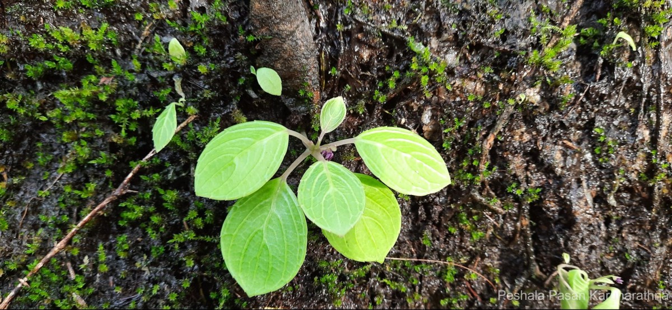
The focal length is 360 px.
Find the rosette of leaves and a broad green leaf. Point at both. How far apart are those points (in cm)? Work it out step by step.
Rosette of leaves: at (317, 197), depth ≈ 13.2 cm
Broad green leaf: at (265, 239), depth ≈ 14.0 cm
Difference across the image ≈ 2.7 cm
Depth difference = 14.0 − 13.2 = 0.8 cm
Total distance = √(difference across the image² + depth difference²) = √(2.7² + 0.8²) = 2.8 cm
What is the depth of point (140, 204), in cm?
16.4
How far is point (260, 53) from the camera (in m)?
0.17
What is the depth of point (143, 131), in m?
0.17
